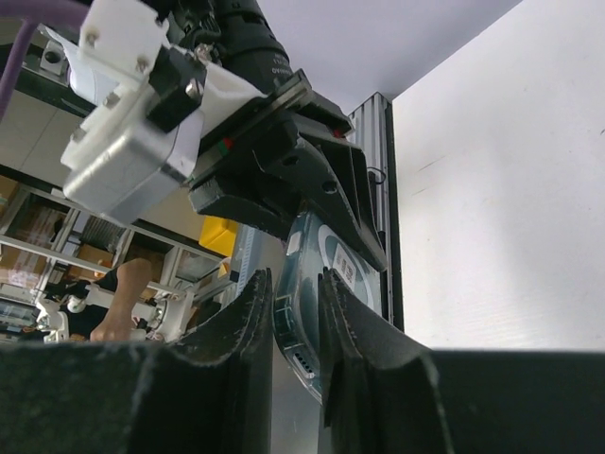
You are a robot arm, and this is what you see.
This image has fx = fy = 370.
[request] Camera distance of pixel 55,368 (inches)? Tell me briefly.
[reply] Looks like 1.3 inches.
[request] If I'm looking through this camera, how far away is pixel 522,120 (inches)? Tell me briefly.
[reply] About 18.2 inches.
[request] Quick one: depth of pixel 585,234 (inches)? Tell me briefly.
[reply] Estimated at 14.0 inches.
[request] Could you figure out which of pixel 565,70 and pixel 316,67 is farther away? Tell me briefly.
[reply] Farther: pixel 316,67
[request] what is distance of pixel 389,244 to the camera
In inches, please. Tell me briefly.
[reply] I'd estimate 22.6 inches.
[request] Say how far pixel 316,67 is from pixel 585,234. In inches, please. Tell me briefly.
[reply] I get 21.9 inches.
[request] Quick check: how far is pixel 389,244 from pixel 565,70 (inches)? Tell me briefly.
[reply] About 12.3 inches apart.
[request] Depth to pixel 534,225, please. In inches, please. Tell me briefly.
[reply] Its depth is about 15.7 inches.
